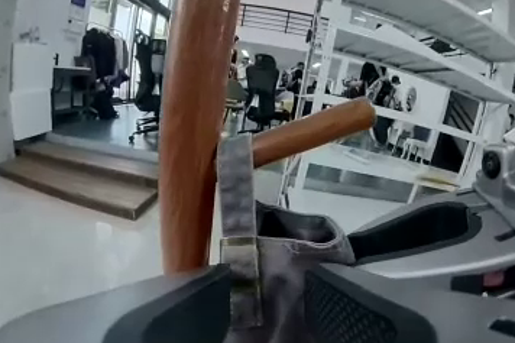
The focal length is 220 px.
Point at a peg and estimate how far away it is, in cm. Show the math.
Pixel: (313, 130)
Edges: (253, 152), (375, 109)
Span in pixels = √((375 − 253)² + (152 − 109)²) = 129 px
Actual span ≈ 7.0 cm
Distance from the camera = focal length × actual span / span in pixels = 220 × 7.0 / 129 = 11.9 cm
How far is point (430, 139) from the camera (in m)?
3.746
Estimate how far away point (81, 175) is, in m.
1.537
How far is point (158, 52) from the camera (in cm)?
219.7
